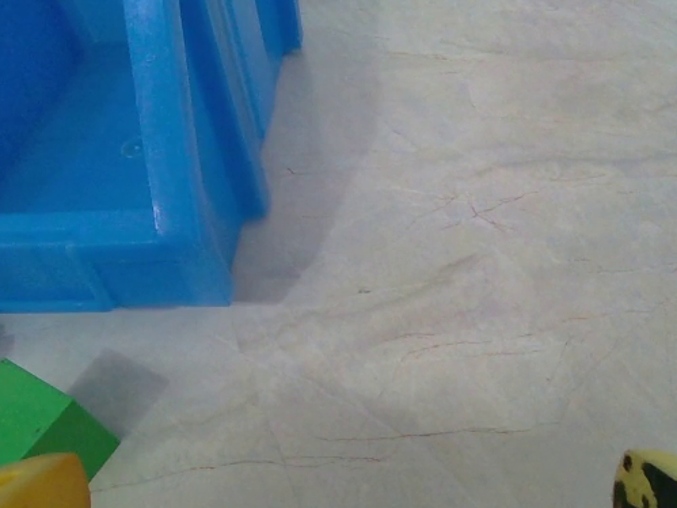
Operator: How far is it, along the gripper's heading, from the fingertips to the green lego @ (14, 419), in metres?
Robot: 0.046 metres
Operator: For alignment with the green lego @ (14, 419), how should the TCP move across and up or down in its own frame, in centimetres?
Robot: left by 9.2 centimetres, down by 2.7 centimetres
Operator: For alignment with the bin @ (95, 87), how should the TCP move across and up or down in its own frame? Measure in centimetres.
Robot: left by 14.6 centimetres, up by 3.6 centimetres
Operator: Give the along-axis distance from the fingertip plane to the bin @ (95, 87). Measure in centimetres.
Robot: 25.9 centimetres
